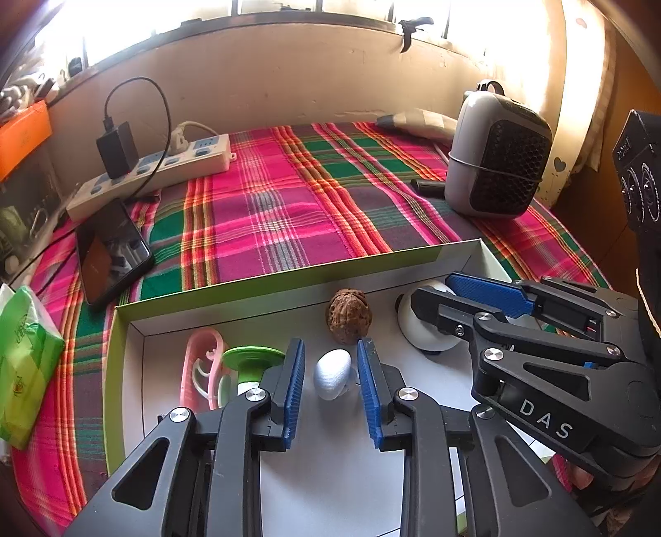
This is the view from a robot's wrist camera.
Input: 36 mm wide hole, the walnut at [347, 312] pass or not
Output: yes
